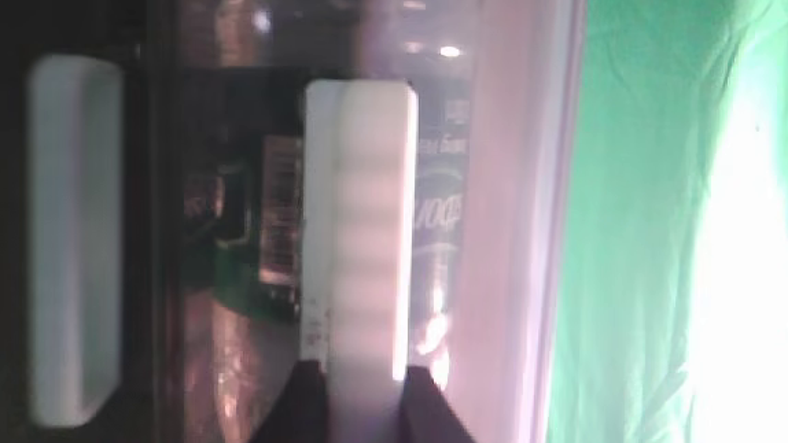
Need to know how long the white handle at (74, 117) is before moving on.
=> 0.098 m
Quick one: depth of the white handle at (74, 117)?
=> 0.181 m
